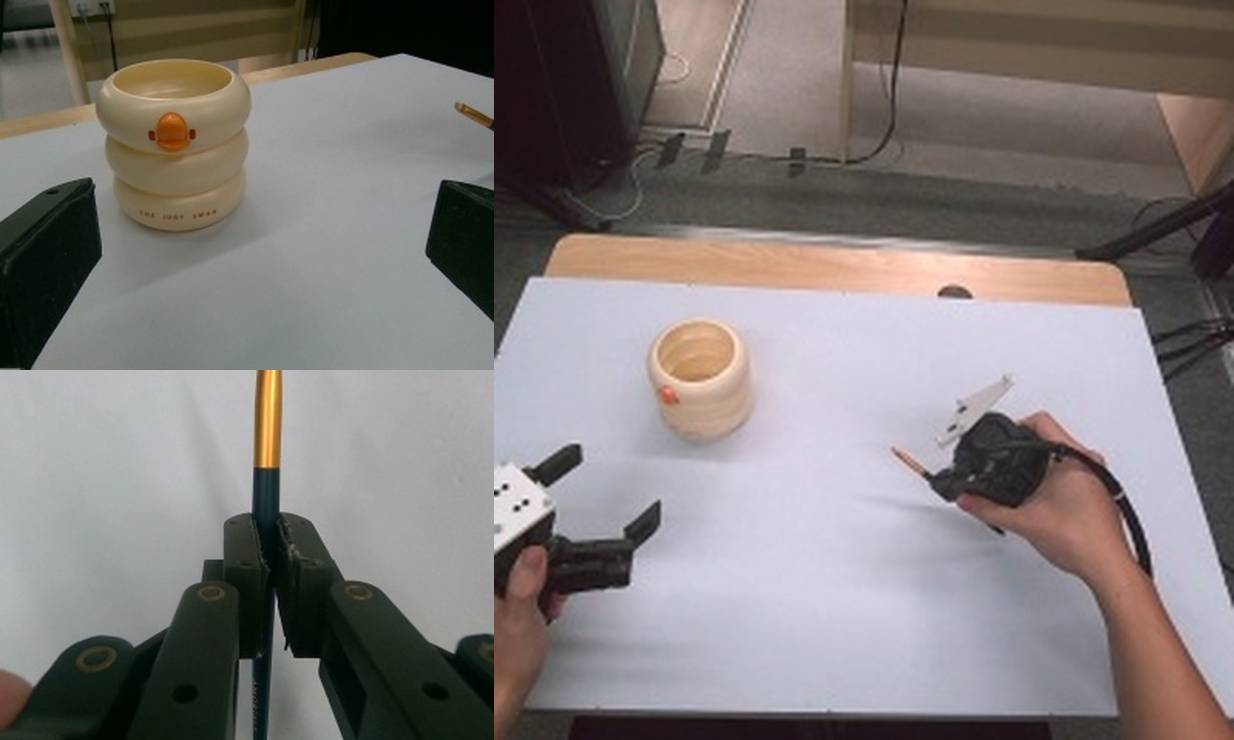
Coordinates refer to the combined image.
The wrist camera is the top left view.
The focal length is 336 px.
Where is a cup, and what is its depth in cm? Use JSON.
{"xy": [172, 142], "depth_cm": 19.0}
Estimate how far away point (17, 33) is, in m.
3.554
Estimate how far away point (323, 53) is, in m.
1.528
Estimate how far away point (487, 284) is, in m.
0.076
